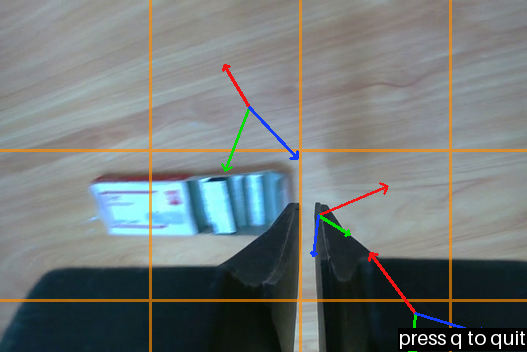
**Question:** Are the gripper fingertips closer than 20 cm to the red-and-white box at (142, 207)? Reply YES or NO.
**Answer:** YES

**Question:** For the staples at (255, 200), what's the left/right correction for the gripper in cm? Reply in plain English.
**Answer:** Estimate: 2.7 cm left.

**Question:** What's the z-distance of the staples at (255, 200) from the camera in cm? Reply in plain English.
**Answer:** Its depth is about 19.6 cm.

